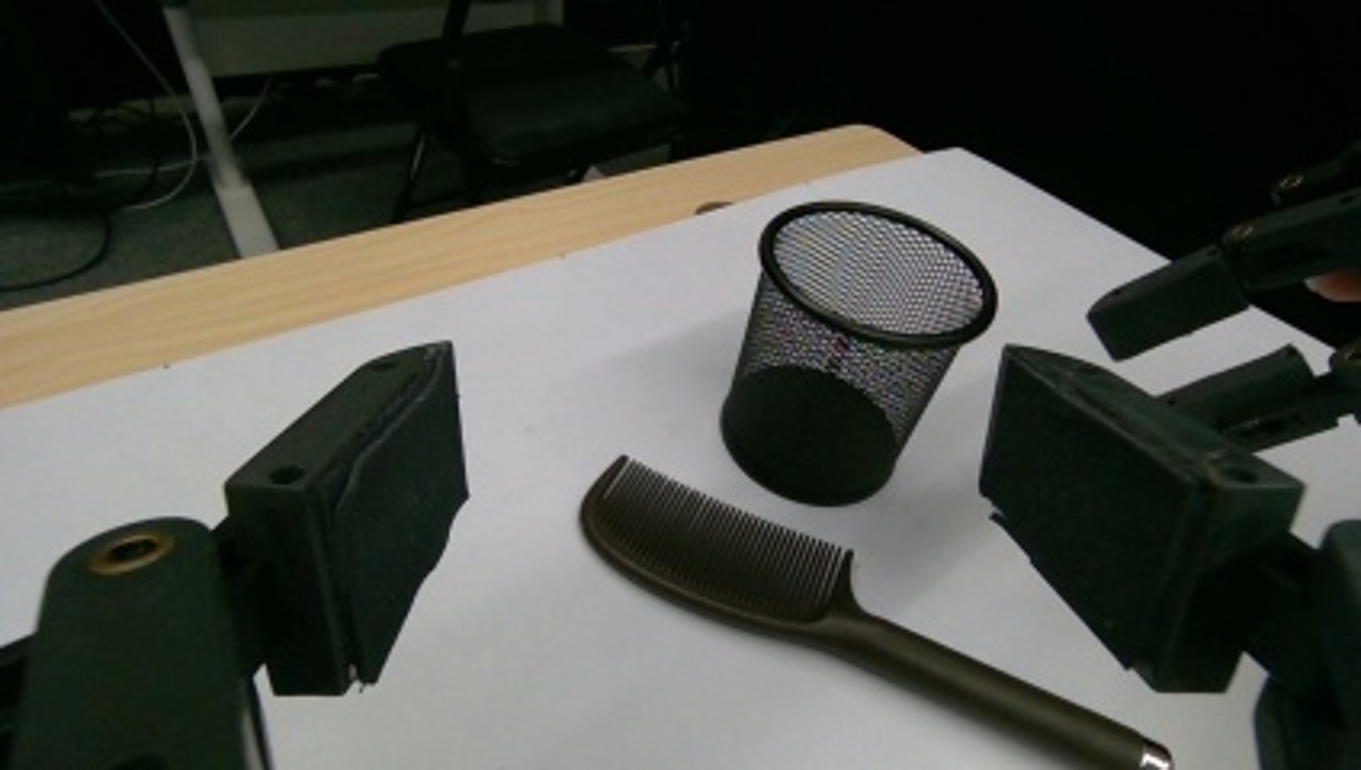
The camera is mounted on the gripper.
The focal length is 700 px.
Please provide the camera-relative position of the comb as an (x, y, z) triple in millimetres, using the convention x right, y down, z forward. (28, 72, 267)
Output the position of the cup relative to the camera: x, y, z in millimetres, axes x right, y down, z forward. (88, -40, 308)
